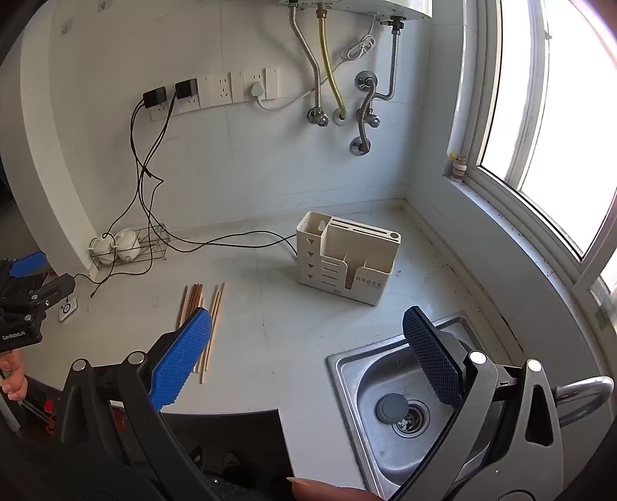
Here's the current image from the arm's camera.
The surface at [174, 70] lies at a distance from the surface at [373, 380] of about 873 millimeters.
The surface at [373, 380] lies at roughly 449 millimeters from the camera.
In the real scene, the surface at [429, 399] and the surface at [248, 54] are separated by 961 millimeters, point to point.
